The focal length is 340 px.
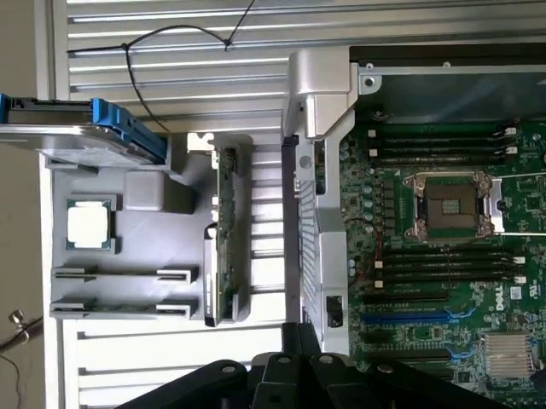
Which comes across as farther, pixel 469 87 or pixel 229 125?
pixel 229 125

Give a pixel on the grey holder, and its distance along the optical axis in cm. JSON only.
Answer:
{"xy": [137, 282], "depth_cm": 36.6}

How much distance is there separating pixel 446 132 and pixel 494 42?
128 millimetres

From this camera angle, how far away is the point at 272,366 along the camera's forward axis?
103 millimetres

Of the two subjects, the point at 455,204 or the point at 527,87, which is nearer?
the point at 527,87

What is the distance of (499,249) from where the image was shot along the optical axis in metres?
0.357

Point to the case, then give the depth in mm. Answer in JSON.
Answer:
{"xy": [310, 95], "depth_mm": 215}

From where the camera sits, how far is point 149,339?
375mm

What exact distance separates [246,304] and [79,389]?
21.1 cm

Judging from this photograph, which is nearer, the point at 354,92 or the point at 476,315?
the point at 354,92

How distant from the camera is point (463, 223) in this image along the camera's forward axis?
0.358 m

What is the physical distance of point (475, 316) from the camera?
358 millimetres

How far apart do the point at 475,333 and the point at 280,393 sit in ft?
1.172

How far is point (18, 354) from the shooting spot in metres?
1.186

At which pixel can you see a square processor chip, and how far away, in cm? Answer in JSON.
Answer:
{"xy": [89, 225], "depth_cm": 35.5}

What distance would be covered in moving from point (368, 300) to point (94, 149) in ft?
0.973

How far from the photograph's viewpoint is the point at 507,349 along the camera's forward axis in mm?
351

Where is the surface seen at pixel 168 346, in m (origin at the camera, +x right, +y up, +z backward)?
(-0.116, -0.155, -0.375)

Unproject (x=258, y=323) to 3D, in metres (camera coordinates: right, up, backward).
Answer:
(-0.016, -0.129, -0.375)

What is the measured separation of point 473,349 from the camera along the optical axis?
356 mm
